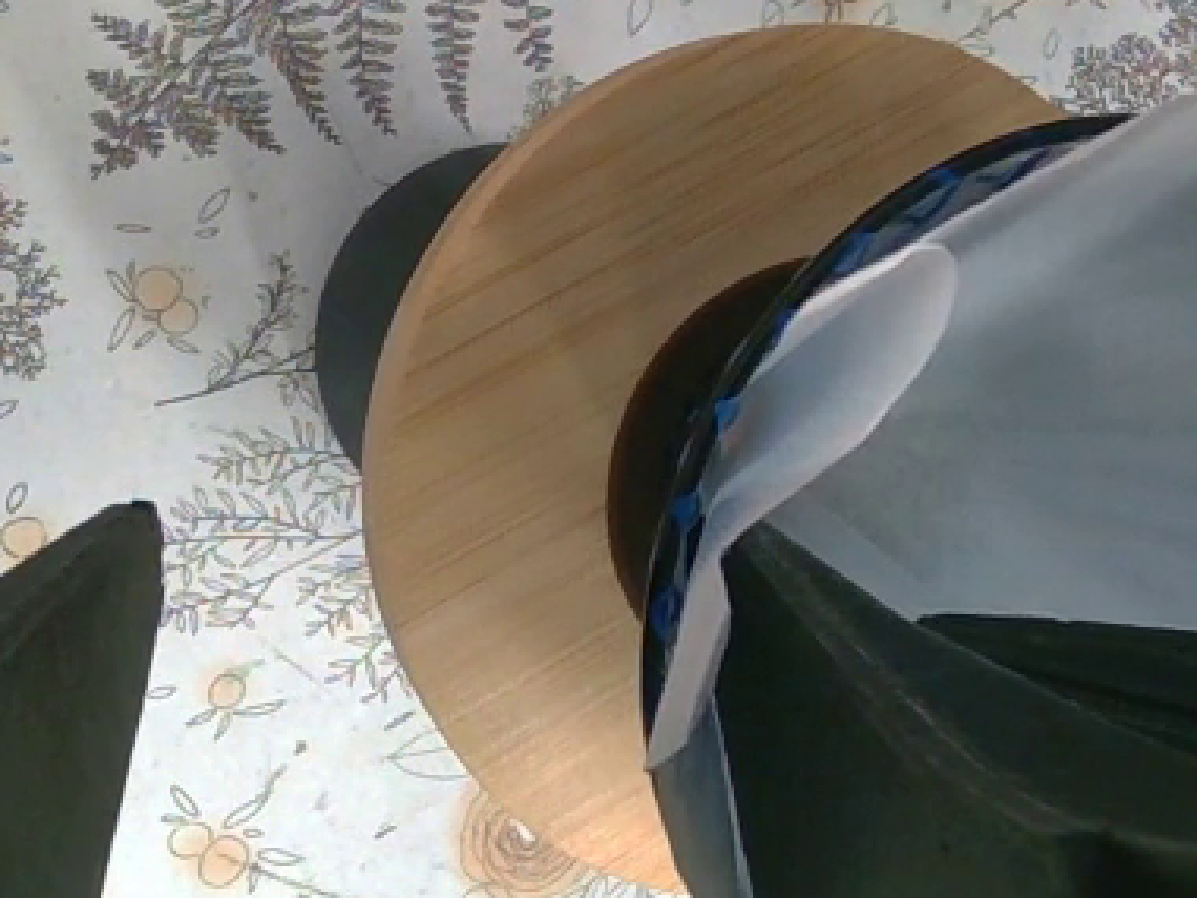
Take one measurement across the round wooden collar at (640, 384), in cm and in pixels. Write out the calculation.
True span ≈ 10.2 cm
Opposite edges: (459, 752), (816, 29)
Span in pixels = sqrt((816 - 459)^2 + (752 - 29)^2) = 806 px
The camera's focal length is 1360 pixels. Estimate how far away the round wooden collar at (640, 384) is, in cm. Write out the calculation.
Distance from the camera = focal length * true span / span in pixels = 1360 * 10.2 / 806 = 17.2 cm
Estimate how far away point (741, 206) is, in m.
0.171
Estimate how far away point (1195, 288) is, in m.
0.128
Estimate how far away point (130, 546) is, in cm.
13.7
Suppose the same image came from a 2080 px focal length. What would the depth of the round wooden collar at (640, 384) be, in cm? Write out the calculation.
Distance from the camera = focal length * true span / span in pixels = 2080 * 10.2 / 806 = 26.3 cm
